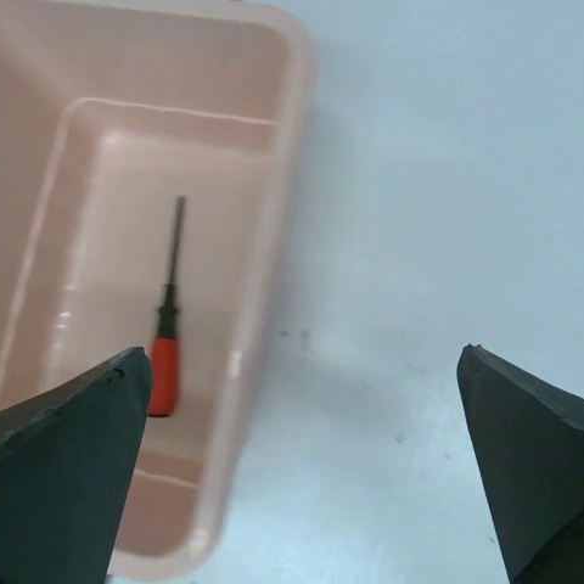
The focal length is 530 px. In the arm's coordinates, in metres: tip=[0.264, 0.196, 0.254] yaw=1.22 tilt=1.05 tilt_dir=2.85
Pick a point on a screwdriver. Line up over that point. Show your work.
Screwdriver: pixel (164, 358)
Where the gripper would land: (342, 374)
Error right in the picture ≈ -0.128 m
Error up in the picture ≈ 0.011 m
Picture right, in the arm's axes = (cos(yaw), sin(yaw)) = (cos(1.22), sin(1.22)) = (0.344, 0.939)
Picture up, in the arm's axes = (-sin(yaw), cos(yaw)) = (-0.939, 0.344)
Move = error right · picture right + error up · picture up = -0.128 · (0.344, 0.939) + 0.011 · (-0.939, 0.344) = (-0.054, -0.116) m
Goal = tip + move = (0.264, 0.196) + (-0.054, -0.116) = (0.210, 0.080) m
Distance to move = √((-0.054)² + (-0.116)²) = 0.128 m
Lined up before the move (within 0.02 m)? 0.128 ≥ 0.02, so no
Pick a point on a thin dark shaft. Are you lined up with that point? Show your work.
Thin dark shaft: pixel (179, 203)
Where the gripper would land: (342, 374)
Error right in the picture ≈ -0.126 m
Error up in the picture ≈ 0.131 m
Picture right, in the arm's axes = (cos(yaw), sin(yaw)) = (cos(1.22), sin(1.22)) = (0.344, 0.939)
Picture up, in the arm's axes = (-sin(yaw), cos(yaw)) = (-0.939, 0.344)
Move = error right · picture right + error up · picture up = -0.126 · (0.344, 0.939) + 0.131 · (-0.939, 0.344) = (-0.166, -0.073) m
Goal = tip + move = (0.264, 0.196) + (-0.166, -0.073) = (0.098, 0.123) m
Distance to move = √((-0.166)² + (-0.073)²) = 0.181 m
Lined up (within 0.02 m)? 0.181 ≥ 0.02, so no
